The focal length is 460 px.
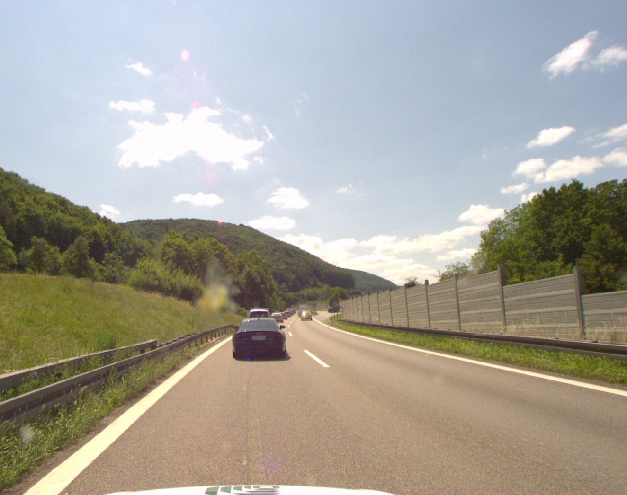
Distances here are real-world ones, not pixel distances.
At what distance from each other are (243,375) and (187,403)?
3.79 meters

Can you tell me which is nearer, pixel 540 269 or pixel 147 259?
pixel 540 269

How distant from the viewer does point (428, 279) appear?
26.5 metres

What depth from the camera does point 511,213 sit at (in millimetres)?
80302

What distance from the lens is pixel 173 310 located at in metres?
39.3

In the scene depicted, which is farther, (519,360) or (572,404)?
(519,360)

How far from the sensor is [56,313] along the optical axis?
17.6 metres

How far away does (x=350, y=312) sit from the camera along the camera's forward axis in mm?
57955

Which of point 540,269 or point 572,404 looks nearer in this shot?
point 572,404

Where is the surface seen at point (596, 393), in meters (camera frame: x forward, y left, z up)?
(8.82, -4.89, -2.60)

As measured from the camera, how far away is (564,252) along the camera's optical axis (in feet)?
182

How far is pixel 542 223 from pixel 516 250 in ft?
42.8

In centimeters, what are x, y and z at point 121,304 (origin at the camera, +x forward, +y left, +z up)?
(2736, 1221, -346)

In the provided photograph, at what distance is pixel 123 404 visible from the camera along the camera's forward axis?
716 centimetres

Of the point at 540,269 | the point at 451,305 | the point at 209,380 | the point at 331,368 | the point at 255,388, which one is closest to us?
the point at 255,388

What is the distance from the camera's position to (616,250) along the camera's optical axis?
4599 cm

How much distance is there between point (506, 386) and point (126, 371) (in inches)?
292

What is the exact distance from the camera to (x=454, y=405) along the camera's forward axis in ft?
25.4

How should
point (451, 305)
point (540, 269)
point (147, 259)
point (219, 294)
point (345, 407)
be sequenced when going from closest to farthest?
point (345, 407)
point (451, 305)
point (540, 269)
point (147, 259)
point (219, 294)

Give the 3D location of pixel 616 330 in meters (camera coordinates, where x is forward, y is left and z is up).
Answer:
(11.73, -6.79, -1.96)

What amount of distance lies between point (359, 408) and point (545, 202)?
6017 centimetres

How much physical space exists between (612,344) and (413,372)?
399 centimetres

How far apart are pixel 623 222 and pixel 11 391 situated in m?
61.4
